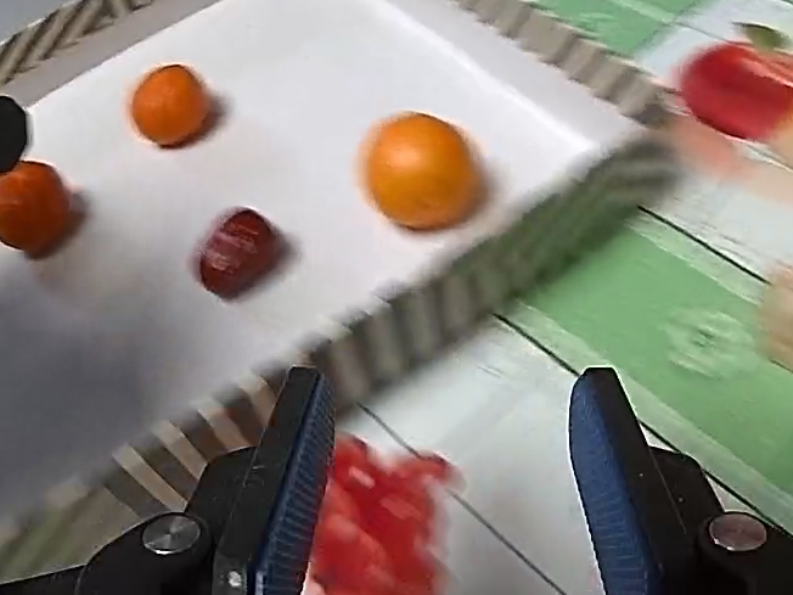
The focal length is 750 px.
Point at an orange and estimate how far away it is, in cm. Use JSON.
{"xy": [422, 174], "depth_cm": 21.2}
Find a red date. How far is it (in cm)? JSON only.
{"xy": [247, 246], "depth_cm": 21.6}
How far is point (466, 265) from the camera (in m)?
0.184
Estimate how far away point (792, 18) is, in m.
0.293
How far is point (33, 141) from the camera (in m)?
0.290
